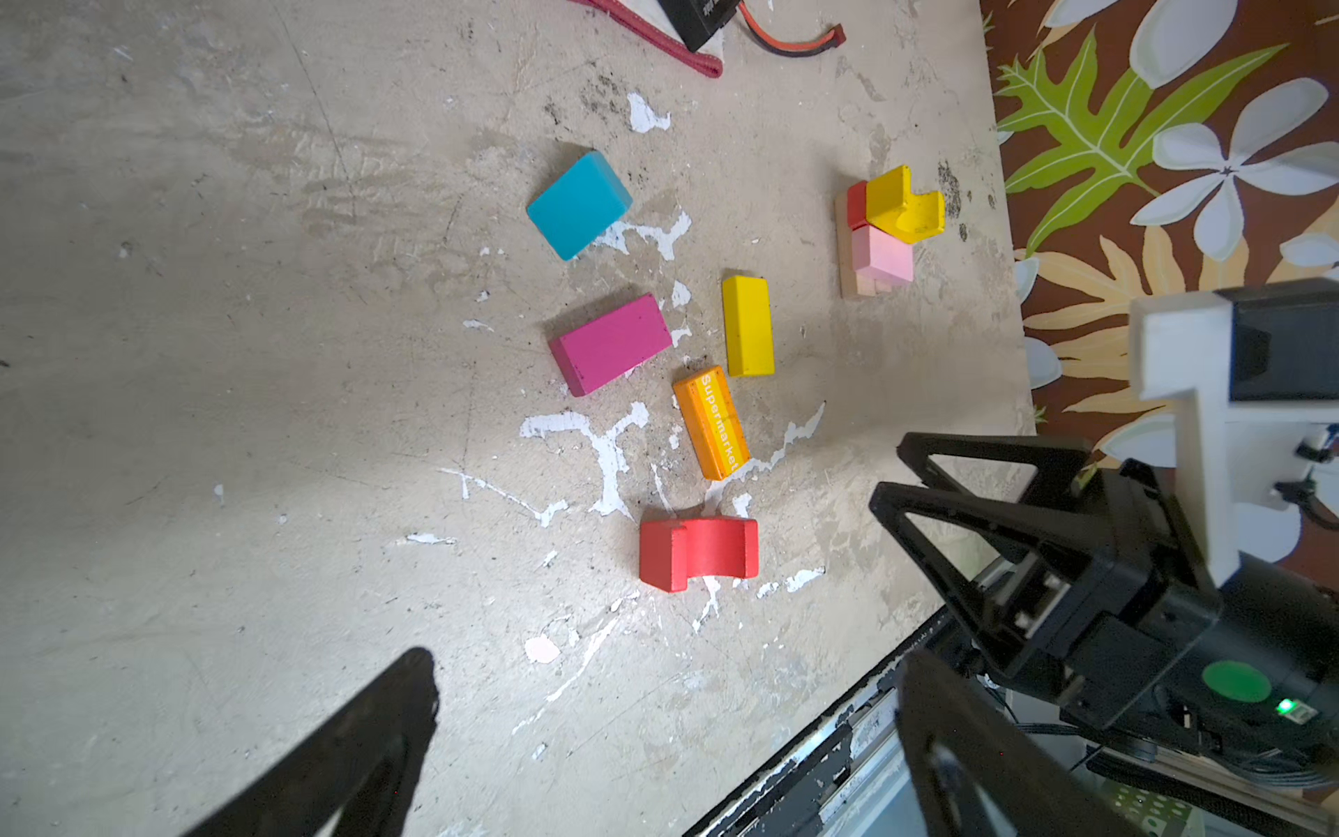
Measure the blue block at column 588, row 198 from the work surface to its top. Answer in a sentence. As it sits, the blue block at column 588, row 198 is 1.1 inches tall.
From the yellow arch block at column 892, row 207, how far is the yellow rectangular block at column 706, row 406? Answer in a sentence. Taking depth into account, the yellow arch block at column 892, row 207 and the yellow rectangular block at column 706, row 406 are 7.8 inches apart.
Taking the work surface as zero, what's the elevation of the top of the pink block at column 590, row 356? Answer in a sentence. The top of the pink block at column 590, row 356 is 0.6 inches above the work surface.
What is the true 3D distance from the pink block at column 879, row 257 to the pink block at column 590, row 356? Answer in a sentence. The estimated distance from the pink block at column 590, row 356 to the pink block at column 879, row 257 is 9.8 inches.
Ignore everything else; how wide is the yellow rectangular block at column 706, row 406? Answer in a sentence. The yellow rectangular block at column 706, row 406 has a width of 1.2 inches.
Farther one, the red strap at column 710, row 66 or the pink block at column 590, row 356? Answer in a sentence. In terms of distance to the camera, between the red strap at column 710, row 66 and the pink block at column 590, row 356 the larger belongs to the red strap.
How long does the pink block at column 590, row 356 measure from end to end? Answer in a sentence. Physically, the pink block at column 590, row 356 is about 2.4 inches in length.
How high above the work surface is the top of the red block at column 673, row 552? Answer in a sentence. Measured up from the work surface, the highest point of the red block at column 673, row 552 is at 1.2 inches.
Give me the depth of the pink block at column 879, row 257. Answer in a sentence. From the viewpoint of this photo, the pink block at column 879, row 257 is 14.0 inches away.
